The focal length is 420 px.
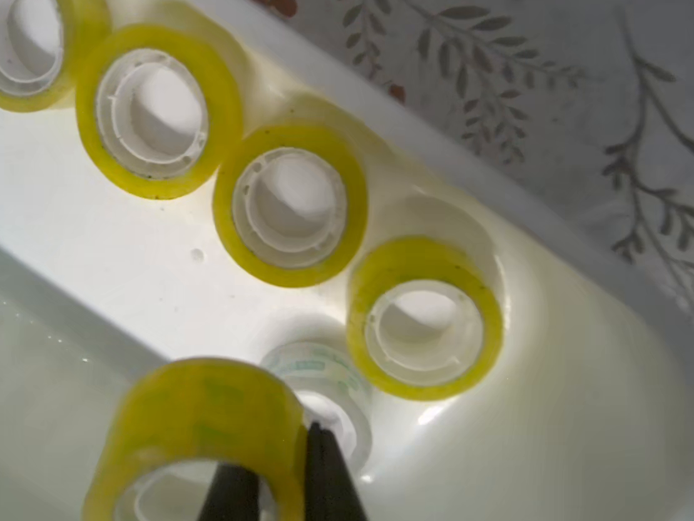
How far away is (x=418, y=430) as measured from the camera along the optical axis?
0.180 m

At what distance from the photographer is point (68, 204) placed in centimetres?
14.6

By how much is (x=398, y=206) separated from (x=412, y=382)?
5.5cm

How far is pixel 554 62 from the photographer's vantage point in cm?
12.7

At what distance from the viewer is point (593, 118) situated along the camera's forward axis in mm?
133

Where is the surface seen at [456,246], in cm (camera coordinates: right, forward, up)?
(3.5, 14.8, 0.5)

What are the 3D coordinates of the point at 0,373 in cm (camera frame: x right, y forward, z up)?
(-13.2, 14.8, -4.0)

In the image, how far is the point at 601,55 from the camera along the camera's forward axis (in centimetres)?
12.6

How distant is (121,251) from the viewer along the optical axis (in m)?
0.152

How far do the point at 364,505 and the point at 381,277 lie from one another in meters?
0.107

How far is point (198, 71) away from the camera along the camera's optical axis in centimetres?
11.4

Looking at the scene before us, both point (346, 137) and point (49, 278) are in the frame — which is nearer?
point (346, 137)

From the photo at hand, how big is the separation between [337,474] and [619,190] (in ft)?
0.388

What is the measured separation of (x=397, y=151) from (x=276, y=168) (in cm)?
4.0

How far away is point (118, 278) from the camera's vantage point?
157mm

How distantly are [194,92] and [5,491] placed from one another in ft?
0.447

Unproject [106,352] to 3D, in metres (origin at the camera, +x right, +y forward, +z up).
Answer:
(-0.103, 0.172, -0.036)

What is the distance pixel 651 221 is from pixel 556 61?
56mm

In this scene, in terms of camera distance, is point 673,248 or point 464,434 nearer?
point 673,248

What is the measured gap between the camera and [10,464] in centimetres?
13.7

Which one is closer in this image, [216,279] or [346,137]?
[346,137]
